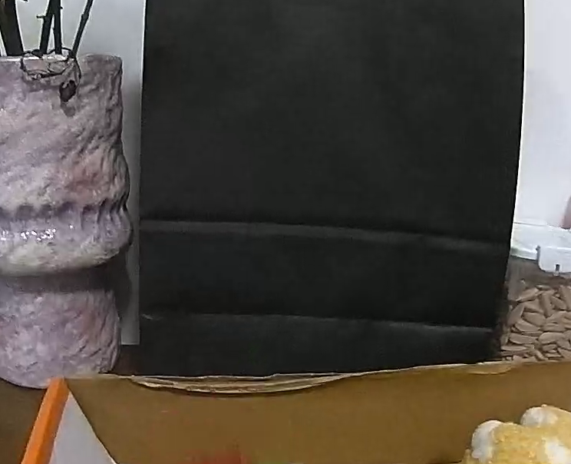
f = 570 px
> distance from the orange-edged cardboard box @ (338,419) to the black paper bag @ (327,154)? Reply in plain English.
distance from the orange-edged cardboard box @ (338,419) to the black paper bag @ (327,154) is roughly 6.7 inches
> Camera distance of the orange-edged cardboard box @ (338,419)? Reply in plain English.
The camera is separated from the orange-edged cardboard box @ (338,419) by 11.9 inches.
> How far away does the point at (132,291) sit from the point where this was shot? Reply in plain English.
The distance from the camera to the point at (132,291) comes out to 17.5 inches.
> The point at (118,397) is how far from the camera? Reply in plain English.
The distance from the camera to the point at (118,397) is 10.8 inches.
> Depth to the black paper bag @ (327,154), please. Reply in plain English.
The range from the camera to the black paper bag @ (327,154) is 14.9 inches.
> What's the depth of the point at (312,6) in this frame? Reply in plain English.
From where the picture was taken, the point at (312,6) is about 14.2 inches away.
